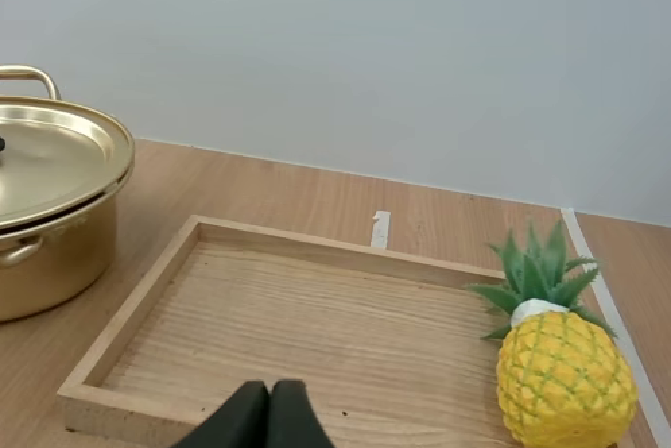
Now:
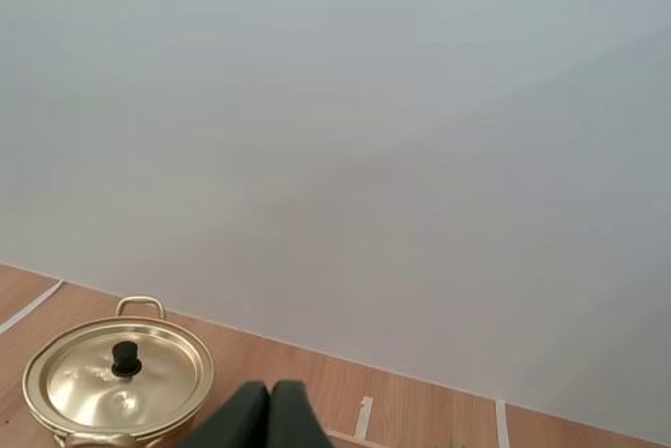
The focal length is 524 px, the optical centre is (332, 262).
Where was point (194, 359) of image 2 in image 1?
[101, 140]
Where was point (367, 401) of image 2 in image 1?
[382, 215]
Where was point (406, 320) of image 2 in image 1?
[430, 94]
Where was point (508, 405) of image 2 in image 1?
[579, 214]
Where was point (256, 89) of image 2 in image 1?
out of view
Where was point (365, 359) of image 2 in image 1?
[373, 168]
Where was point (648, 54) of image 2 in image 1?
out of view
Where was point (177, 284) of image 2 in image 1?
[91, 83]
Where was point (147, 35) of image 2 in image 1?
out of view
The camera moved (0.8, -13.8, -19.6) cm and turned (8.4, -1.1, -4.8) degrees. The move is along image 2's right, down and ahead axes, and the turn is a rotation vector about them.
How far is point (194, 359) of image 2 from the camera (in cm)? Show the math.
In image 1: (101, 140)
Lens distortion: small
With the camera's turn undone = (101, 140) rotated by (-8.4, 1.1, 4.8) degrees = (126, 202)
Shift in y = 202 - 359 = -157 px
Pixels from centre = 202 - 262 = -60 px
Depth = (focal length * move down - pixels from centre * move ahead) / shift = (524 * (-13.8) - (-60) * (-19.6)) / (-157) = (-7231.2 - 1176) / (-157) = -8407.2 / (-157) = 53.5 cm
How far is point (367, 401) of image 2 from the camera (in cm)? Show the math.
In image 1: (382, 215)
Lens distortion: small
With the camera's turn undone = (382, 215) rotated by (-8.4, 1.1, 4.8) degrees = (393, 297)
Shift in y = 297 - 401 = -104 px
Pixels from centre = 297 - 262 = 35 px
Depth = (focal length * move down - pixels from centre * move ahead) / shift = (524 * (-13.8) - 35 * (-19.6)) / (-104) = (-7231.2 - (-686)) / (-104) = -6545.2 / (-104) = 62.9 cm
